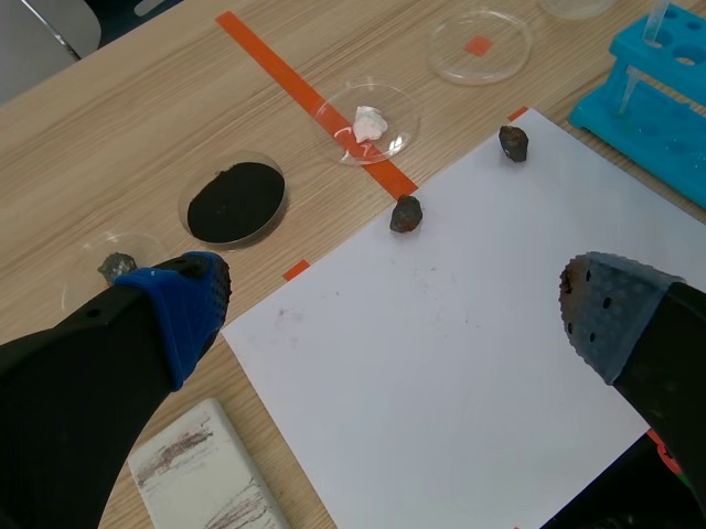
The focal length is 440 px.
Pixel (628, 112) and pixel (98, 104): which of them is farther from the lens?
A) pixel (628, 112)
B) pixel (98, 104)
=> B)
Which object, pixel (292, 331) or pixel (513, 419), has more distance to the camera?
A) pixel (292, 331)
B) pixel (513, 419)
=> A)
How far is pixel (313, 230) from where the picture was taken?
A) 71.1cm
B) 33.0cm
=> B)
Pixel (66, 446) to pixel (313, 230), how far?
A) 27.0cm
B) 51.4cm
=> A)
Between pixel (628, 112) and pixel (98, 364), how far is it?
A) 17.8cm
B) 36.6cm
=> B)
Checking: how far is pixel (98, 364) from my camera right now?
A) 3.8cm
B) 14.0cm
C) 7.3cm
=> C)
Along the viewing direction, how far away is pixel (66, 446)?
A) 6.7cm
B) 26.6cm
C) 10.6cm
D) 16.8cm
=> A)
